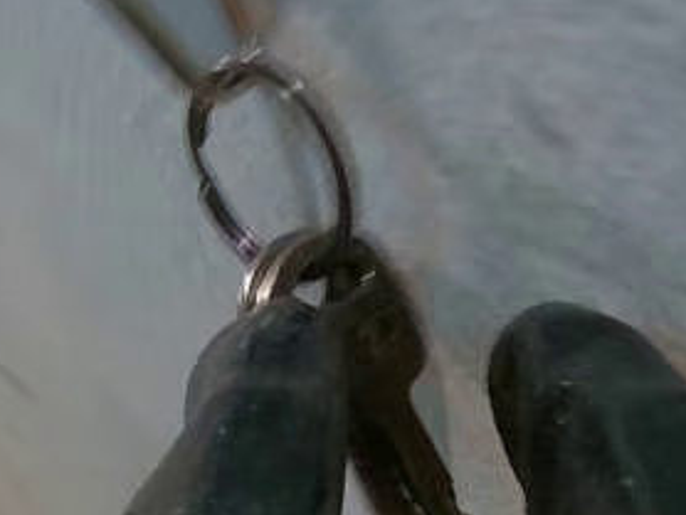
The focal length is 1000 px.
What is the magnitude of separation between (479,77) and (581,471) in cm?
3.9

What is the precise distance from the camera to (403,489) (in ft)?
0.403

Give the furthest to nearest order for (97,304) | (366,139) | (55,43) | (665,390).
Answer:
(97,304)
(55,43)
(366,139)
(665,390)

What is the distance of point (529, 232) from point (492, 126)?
0.44 inches

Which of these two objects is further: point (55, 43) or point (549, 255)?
point (55, 43)

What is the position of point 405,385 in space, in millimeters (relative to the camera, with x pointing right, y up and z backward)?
(8, -16, -121)

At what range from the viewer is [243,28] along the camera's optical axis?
4.67 inches

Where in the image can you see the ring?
(270, 178)

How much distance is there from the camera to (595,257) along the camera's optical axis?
0.094 meters

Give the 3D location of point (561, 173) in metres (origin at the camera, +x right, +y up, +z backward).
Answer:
(0.020, 0.008, -0.094)

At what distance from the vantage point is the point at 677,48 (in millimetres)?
80

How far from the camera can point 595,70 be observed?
0.285 ft

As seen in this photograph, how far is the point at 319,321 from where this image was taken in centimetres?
10.7

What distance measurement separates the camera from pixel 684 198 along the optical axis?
0.085 m

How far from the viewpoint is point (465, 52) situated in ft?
0.319

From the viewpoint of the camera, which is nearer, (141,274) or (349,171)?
(349,171)

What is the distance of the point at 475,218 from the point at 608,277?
1.7 centimetres
